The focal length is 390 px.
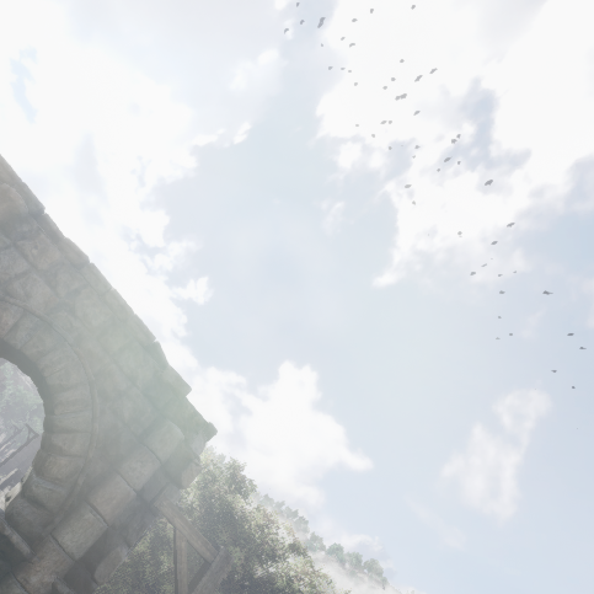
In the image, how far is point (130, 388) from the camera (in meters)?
7.98

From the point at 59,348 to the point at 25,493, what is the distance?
7.96 ft

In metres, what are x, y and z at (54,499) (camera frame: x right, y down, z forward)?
(-4.21, 3.46, 6.80)

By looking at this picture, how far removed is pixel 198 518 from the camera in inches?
651

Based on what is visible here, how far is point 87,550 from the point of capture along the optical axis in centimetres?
689

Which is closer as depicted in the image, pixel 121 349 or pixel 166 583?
pixel 121 349

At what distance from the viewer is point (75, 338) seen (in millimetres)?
7593

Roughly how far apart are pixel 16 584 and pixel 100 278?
517 cm

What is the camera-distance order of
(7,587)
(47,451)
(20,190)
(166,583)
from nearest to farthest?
(7,587) → (47,451) → (20,190) → (166,583)

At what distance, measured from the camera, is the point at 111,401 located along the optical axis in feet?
25.3

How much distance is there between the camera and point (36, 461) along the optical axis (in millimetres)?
8062

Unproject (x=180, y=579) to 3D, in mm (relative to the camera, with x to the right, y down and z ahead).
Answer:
(-1759, 4118, 5986)

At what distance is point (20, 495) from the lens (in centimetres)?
695

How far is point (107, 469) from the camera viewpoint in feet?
24.3

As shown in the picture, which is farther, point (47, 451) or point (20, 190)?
point (20, 190)

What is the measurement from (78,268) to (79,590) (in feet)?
18.7

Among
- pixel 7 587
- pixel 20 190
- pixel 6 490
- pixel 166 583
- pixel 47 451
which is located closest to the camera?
pixel 7 587

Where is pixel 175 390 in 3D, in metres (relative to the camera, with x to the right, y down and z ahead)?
(-2.66, 1.97, 8.43)

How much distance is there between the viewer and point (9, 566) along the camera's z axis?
6.31 metres

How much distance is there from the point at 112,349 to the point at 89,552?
3490 mm

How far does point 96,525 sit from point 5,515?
1413mm

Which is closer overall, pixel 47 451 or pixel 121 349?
pixel 47 451

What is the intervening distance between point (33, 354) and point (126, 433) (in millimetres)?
2280
